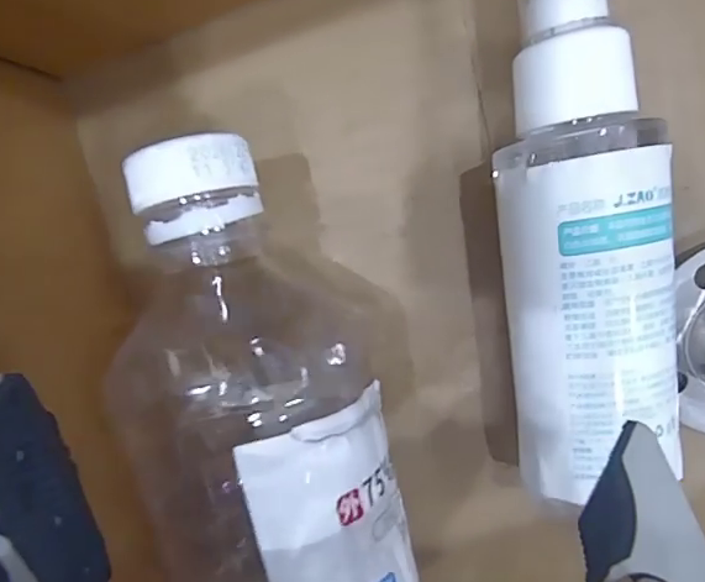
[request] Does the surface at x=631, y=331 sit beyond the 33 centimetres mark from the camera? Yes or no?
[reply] no
